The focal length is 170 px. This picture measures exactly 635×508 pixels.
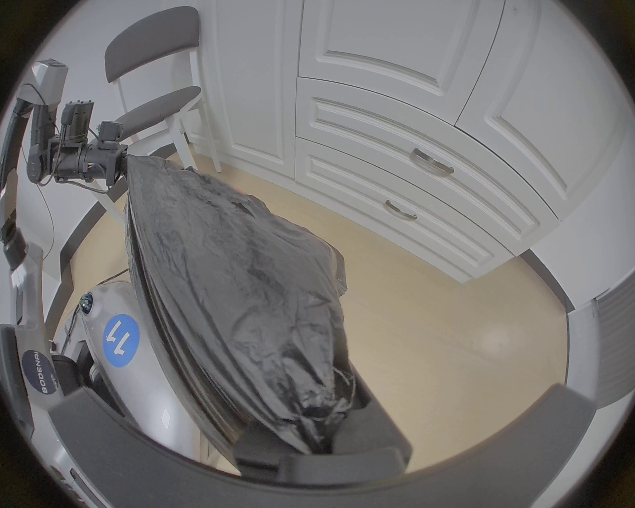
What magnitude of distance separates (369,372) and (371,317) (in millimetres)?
161

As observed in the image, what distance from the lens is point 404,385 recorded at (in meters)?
0.393

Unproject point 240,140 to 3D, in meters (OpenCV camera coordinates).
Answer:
(-0.321, -0.480, 0.600)

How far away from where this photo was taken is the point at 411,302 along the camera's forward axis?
52.4 centimetres

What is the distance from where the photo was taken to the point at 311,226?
0.637 m

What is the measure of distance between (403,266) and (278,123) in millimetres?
663

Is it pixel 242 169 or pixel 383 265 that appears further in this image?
pixel 242 169

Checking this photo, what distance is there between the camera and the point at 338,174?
1.713 feet

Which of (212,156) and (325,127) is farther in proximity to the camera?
(212,156)

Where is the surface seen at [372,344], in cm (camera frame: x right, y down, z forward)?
(16.2, 26.2, 45.1)

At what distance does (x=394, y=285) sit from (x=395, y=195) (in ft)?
0.964

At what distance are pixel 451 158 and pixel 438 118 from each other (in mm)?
99

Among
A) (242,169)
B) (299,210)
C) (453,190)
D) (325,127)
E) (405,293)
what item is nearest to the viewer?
(453,190)

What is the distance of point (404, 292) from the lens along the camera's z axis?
54.1cm

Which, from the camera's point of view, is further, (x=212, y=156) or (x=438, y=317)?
(x=212, y=156)

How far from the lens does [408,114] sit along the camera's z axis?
11.27 inches

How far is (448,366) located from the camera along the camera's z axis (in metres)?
0.419

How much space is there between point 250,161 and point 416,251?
0.786 meters

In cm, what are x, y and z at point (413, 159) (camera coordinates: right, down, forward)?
(24.3, -24.0, 36.2)

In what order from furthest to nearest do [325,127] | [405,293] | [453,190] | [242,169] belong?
[242,169], [405,293], [325,127], [453,190]

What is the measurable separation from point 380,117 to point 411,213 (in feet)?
0.956

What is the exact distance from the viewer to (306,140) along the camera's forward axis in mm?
475

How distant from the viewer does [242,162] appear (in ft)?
2.339
